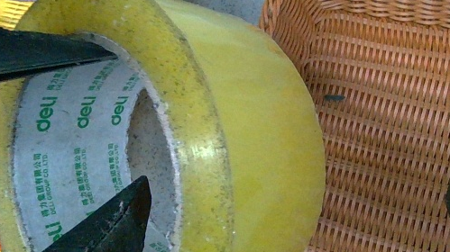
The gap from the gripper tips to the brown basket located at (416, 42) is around twenty-five centimetres.
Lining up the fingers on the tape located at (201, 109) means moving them two centimetres left and three centimetres up.
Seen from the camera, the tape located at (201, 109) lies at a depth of eight centimetres.
